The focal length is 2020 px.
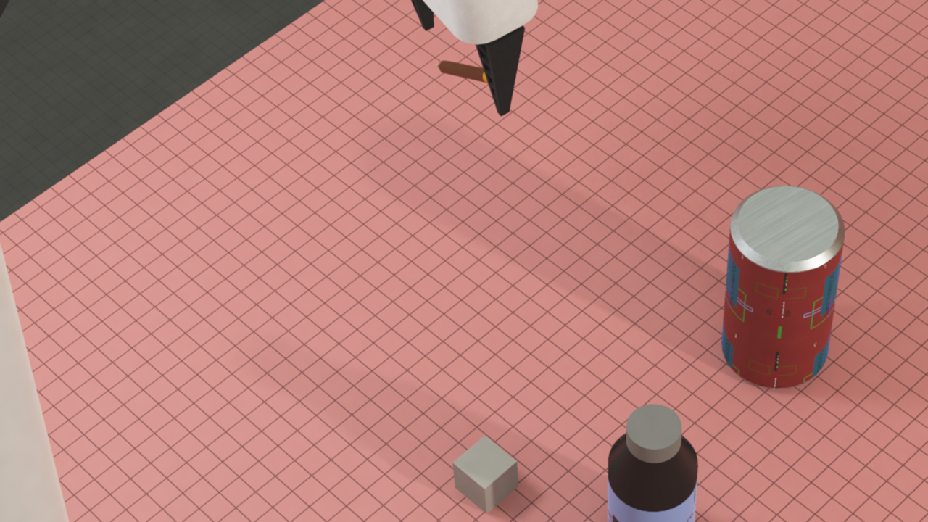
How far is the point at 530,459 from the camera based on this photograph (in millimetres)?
1223

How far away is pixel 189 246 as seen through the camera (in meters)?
1.35

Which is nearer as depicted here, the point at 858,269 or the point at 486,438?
the point at 486,438

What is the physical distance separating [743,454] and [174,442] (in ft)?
1.14

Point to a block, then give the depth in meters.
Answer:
(486, 474), 1.186 meters

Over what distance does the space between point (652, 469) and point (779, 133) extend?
36.6 cm

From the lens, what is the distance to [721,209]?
1341 mm

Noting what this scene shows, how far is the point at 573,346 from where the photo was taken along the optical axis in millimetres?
1276

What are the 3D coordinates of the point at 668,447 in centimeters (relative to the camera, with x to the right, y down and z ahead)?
(11.0, 10.0, 108.7)

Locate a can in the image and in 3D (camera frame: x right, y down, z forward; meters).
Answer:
[781, 286], at (0.183, 0.014, 1.165)

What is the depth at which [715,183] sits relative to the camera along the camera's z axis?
1.36 metres

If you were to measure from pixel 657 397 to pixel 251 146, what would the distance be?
0.35 metres

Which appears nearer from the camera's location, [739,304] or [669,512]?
[669,512]

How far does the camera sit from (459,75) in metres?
1.22

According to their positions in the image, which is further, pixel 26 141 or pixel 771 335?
pixel 26 141

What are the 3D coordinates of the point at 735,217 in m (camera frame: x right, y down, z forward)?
(0.158, -0.026, 1.179)

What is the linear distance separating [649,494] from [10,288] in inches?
16.50

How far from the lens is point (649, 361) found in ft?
4.15

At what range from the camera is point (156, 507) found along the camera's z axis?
1.22 metres
